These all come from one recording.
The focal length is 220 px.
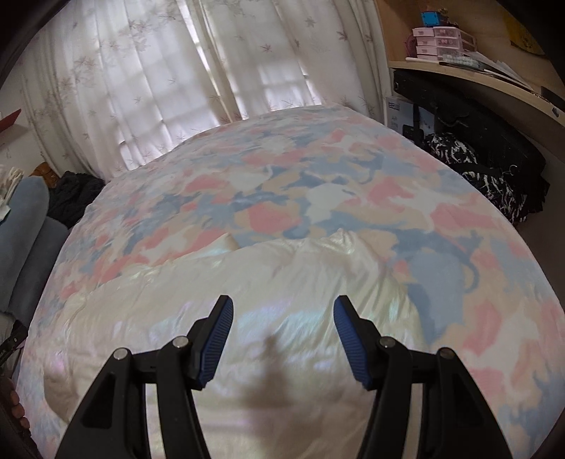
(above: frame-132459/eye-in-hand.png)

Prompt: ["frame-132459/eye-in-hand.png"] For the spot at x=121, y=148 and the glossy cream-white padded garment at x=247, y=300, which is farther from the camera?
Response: the spot at x=121, y=148

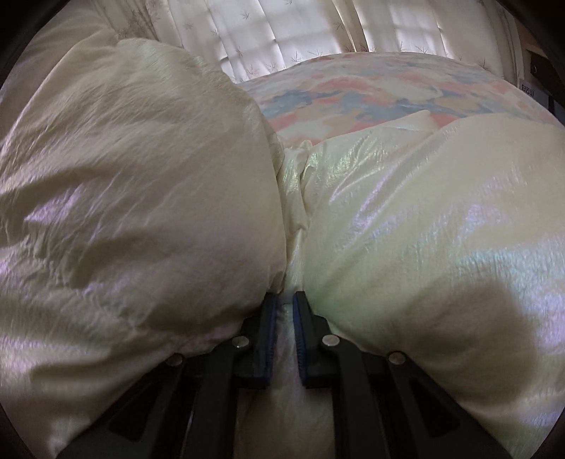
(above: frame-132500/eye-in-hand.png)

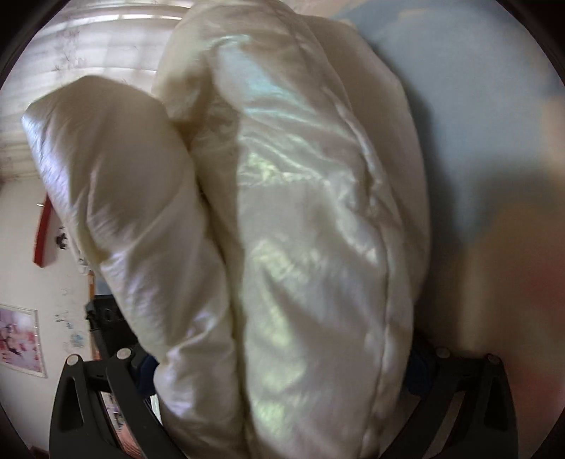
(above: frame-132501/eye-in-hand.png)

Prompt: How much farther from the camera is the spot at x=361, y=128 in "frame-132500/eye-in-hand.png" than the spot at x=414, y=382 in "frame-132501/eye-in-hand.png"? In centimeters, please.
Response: 16.6 centimeters

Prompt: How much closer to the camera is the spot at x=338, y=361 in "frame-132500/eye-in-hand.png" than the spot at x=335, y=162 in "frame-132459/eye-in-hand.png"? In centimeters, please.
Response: 41.3 centimeters

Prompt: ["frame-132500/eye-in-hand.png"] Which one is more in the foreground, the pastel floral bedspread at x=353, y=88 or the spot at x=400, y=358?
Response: the spot at x=400, y=358

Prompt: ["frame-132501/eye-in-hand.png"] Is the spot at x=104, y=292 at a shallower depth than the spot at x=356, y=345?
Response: no

